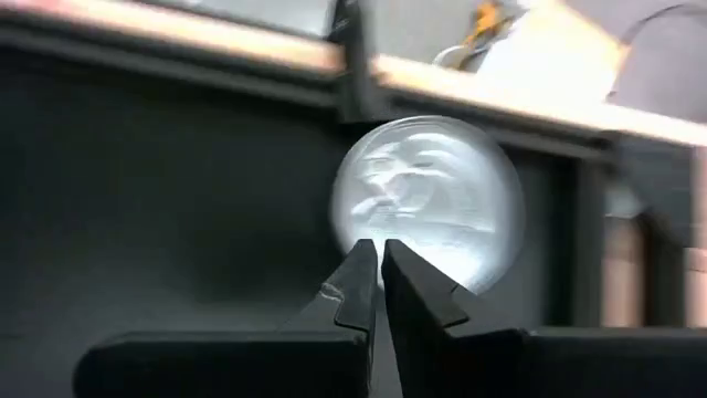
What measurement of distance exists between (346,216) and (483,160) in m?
0.08

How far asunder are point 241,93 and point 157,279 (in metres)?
0.10

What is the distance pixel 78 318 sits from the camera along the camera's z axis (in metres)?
0.17

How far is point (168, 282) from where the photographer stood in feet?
0.59

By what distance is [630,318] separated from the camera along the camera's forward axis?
0.20 metres

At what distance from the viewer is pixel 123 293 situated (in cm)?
17.6

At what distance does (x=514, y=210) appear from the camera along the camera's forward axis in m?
0.18

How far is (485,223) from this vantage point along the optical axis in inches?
6.89

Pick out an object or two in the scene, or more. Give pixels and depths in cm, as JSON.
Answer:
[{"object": "single silver-topped tin", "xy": [429, 199], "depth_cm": 17.1}]

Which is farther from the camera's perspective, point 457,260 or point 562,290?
point 562,290

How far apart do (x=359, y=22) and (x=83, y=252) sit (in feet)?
0.58

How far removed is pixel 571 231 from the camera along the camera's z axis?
20.6cm

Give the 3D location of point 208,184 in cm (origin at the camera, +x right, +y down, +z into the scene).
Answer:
(-7.6, -0.7, 18.9)

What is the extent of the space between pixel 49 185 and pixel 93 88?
5.4 cm

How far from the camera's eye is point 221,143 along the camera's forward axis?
0.629 feet

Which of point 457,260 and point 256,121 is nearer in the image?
point 457,260

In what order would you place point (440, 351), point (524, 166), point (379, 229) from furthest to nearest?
point (524, 166)
point (379, 229)
point (440, 351)

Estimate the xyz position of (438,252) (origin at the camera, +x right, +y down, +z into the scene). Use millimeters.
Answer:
(40, 26, 168)
